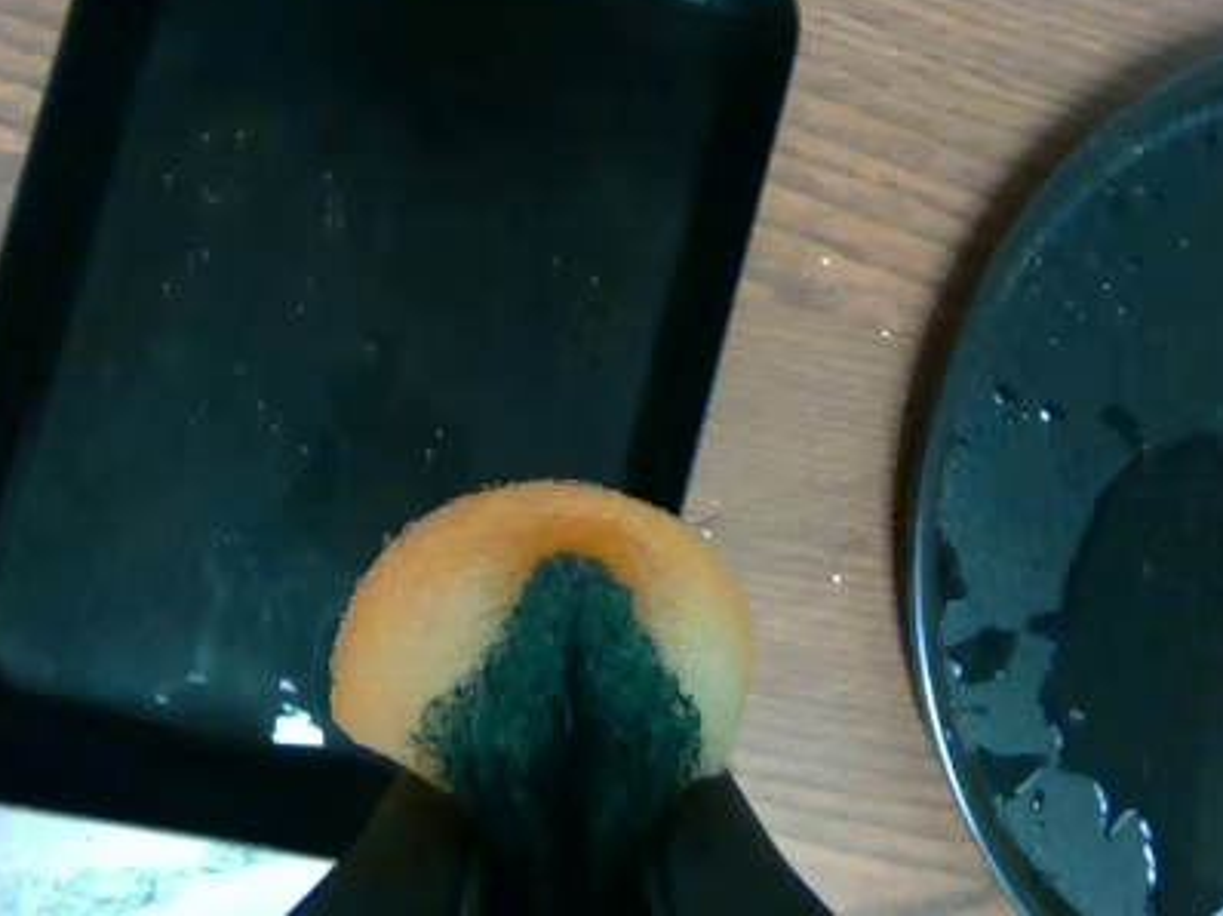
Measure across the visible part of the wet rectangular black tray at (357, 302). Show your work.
Actual span ~ 19.3 cm
Edges: (1, 256), (688, 457)
Apparent span = sqrt((688 - 1)**2 + (457 - 256)**2) = 716 px
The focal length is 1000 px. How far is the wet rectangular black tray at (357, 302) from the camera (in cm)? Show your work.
Depth = focal length * actual span / apparent span = 1000 * 19.3 / 716 = 27.0 cm
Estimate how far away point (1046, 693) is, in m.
0.34
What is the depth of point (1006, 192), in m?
0.34
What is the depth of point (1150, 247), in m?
0.35
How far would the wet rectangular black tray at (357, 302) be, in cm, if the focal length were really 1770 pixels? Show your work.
Depth = focal length * actual span / apparent span = 1770 * 19.3 / 716 = 47.7 cm
